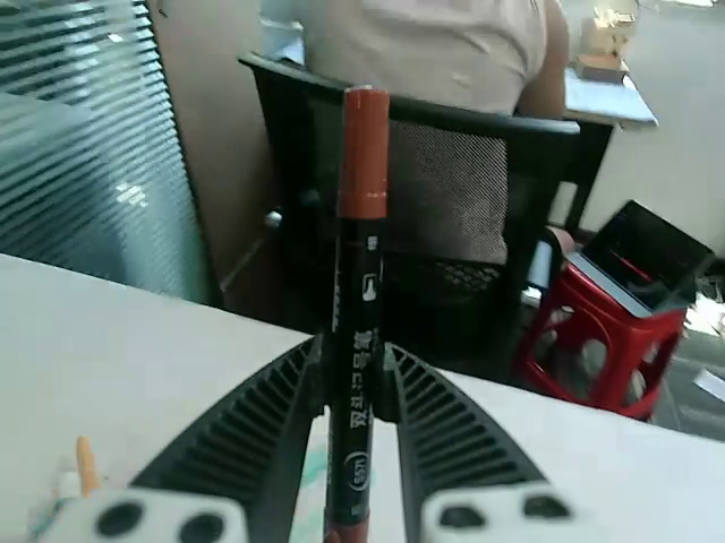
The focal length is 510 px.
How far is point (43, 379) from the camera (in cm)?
50.2
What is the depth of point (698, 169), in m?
1.698
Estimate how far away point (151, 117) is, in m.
0.983
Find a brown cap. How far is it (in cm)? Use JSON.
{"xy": [364, 180], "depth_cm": 12.8}
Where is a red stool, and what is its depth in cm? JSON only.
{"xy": [628, 336], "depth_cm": 110.5}
